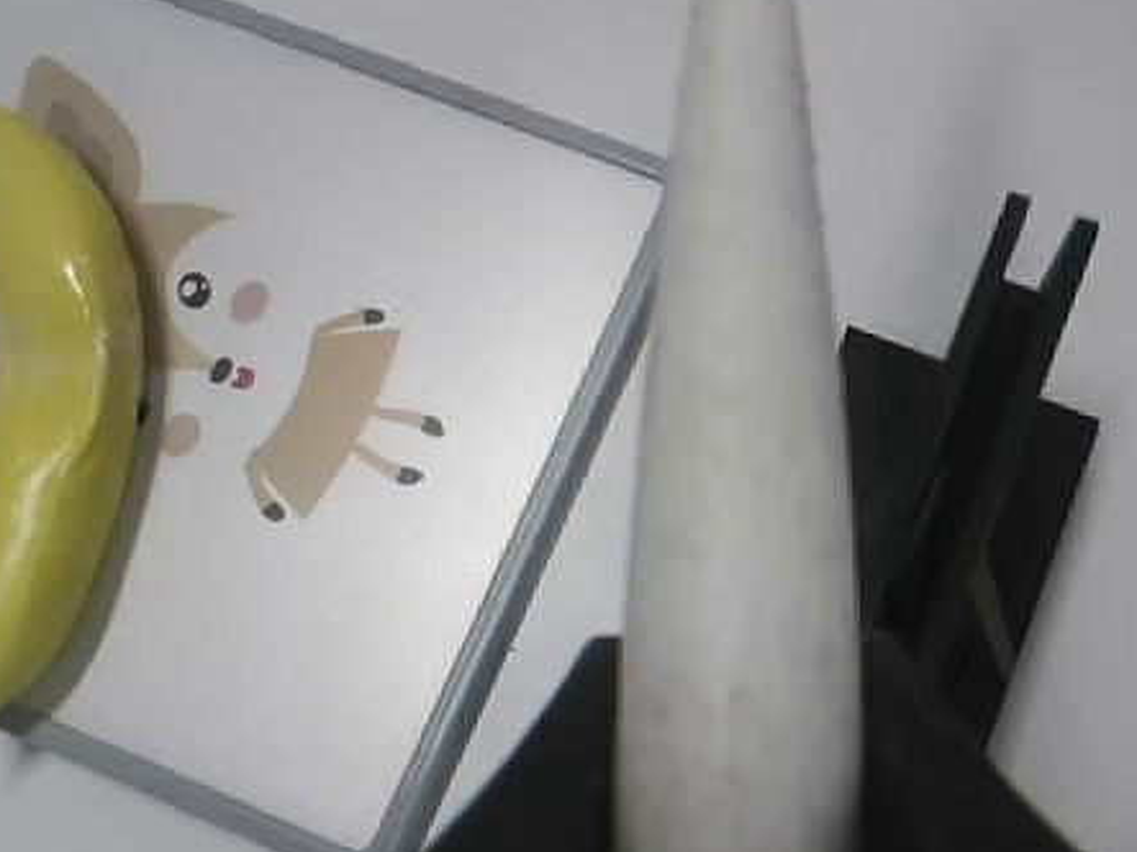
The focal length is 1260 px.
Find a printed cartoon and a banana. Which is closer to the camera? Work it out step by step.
Printed cartoon: at (296, 465), depth ≈ 35.7 cm
Banana: at (16, 570), depth ≈ 32.1 cm
Depths: 32.1 < 35.7
Answer: banana
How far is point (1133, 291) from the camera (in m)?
0.368
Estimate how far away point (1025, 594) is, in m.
0.347
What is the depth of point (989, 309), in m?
0.242
